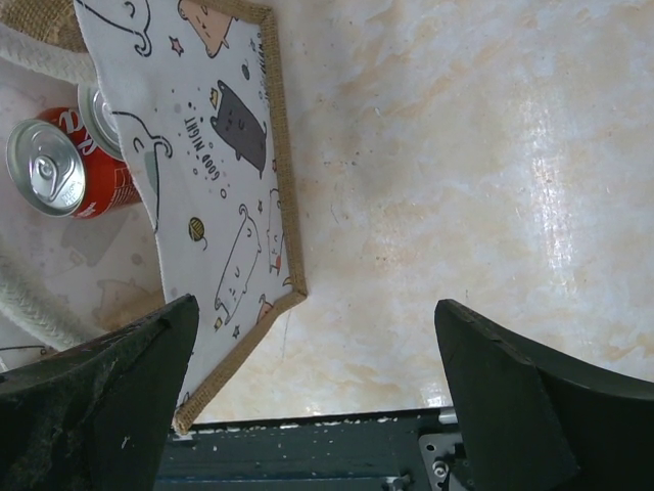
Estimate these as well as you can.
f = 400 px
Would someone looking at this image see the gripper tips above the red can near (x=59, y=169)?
No.

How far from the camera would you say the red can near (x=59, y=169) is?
It's 218 mm away.

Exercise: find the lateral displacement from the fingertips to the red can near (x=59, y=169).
I'd say 143 mm left.

